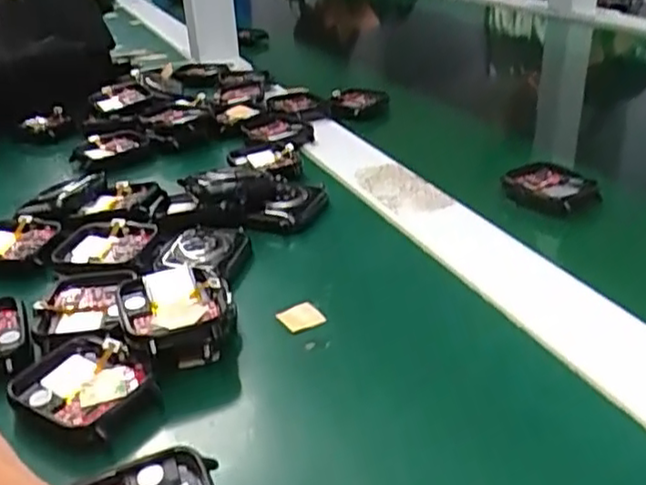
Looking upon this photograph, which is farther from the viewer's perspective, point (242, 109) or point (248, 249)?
point (242, 109)

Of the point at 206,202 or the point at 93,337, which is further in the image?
the point at 206,202

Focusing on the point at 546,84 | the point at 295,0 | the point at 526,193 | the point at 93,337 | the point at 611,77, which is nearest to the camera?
the point at 93,337

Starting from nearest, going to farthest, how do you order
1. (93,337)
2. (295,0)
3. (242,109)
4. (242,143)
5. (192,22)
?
(93,337)
(242,143)
(242,109)
(192,22)
(295,0)

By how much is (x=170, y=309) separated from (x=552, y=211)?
20.0 centimetres

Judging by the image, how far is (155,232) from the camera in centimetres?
31.8

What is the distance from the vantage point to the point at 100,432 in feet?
0.683

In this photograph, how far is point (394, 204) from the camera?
35.3 centimetres

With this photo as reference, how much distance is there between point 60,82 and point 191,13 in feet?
0.561

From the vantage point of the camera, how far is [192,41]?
64.9 cm

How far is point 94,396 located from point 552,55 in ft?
2.367

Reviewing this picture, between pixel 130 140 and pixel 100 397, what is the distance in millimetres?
254

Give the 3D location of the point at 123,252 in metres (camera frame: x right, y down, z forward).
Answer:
(-0.092, 0.004, 0.313)

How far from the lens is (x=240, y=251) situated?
1.017ft

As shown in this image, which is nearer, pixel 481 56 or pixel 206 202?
pixel 206 202

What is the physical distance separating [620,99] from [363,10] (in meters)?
0.961

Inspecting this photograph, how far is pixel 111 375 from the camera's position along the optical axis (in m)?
0.230

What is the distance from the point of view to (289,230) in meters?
0.331

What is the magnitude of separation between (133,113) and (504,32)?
117.4cm

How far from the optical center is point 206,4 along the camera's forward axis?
0.599 metres

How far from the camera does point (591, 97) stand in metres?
1.384

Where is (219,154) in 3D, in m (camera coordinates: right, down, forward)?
(-0.064, -0.054, 0.415)

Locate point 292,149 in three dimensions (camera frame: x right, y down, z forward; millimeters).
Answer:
(-18, -55, 398)
